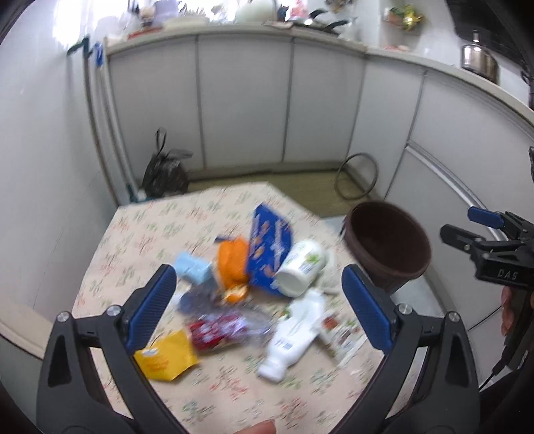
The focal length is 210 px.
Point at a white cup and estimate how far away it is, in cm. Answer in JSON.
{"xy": [300, 270], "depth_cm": 28.3}
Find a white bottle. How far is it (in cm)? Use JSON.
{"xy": [294, 344], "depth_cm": 23.9}
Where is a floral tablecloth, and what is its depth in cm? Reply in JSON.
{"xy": [140, 234], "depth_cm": 41.9}
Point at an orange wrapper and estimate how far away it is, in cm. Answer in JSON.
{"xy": [232, 260], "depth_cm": 33.5}
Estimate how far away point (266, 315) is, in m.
0.27
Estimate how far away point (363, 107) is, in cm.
84.8
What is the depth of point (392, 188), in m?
0.77
